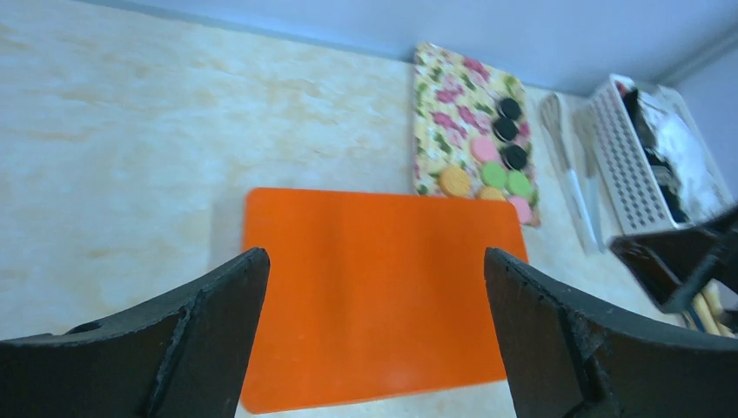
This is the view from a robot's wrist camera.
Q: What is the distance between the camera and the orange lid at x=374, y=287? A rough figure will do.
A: 36 centimeters
